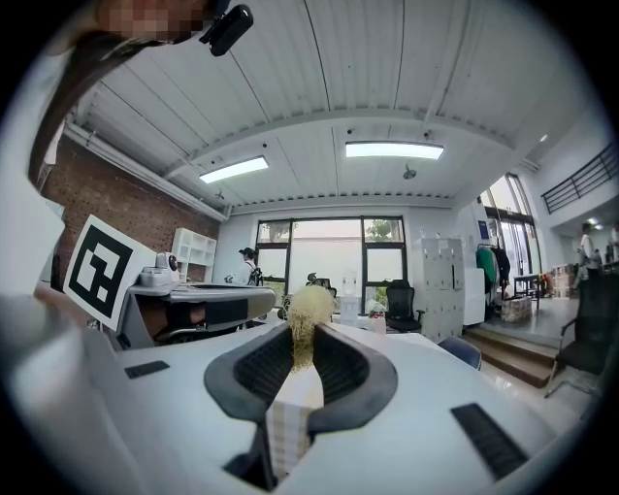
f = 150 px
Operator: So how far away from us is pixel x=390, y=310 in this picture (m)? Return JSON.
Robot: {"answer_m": 2.24}
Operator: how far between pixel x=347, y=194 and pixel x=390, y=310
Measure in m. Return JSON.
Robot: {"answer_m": 2.37}
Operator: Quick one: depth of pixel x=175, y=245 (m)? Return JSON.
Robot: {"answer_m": 2.24}
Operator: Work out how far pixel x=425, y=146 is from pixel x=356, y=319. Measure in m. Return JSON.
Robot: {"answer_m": 2.58}
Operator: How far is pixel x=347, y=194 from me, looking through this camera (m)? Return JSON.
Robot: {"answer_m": 2.93}
